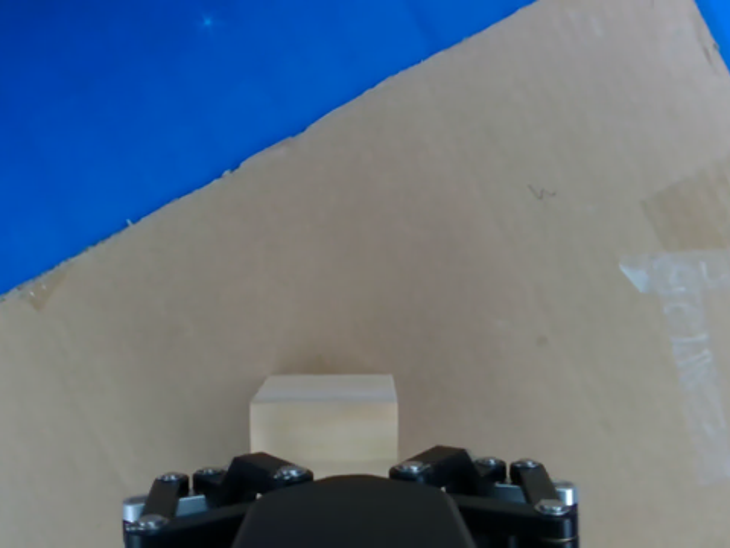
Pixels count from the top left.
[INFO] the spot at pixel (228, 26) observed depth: 333 millimeters.
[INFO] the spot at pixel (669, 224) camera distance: 335 millimeters.
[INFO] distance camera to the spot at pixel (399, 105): 333 millimeters.
